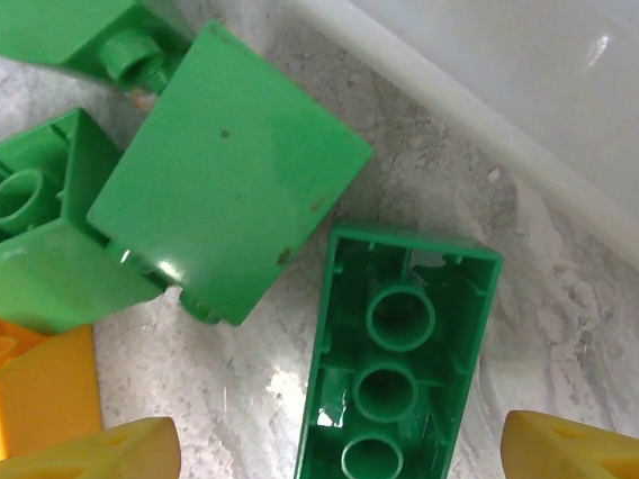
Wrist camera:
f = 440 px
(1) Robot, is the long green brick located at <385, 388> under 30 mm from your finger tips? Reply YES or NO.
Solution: YES.
